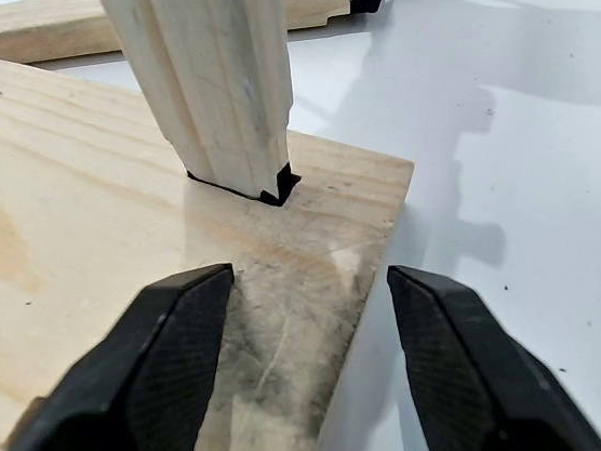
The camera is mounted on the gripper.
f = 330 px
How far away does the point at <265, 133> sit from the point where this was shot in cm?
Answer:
About 9.7 centimeters.
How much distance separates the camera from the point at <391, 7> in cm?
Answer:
It's roughly 24.4 centimeters from the lens.
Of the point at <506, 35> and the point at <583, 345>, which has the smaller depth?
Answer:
Pretty sure it's the point at <583, 345>.
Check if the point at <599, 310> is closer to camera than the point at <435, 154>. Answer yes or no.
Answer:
Yes.
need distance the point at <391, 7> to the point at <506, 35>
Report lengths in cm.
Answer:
The distance is about 7.9 centimeters.
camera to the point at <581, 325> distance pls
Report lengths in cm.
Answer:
Its depth is about 10.9 centimeters.
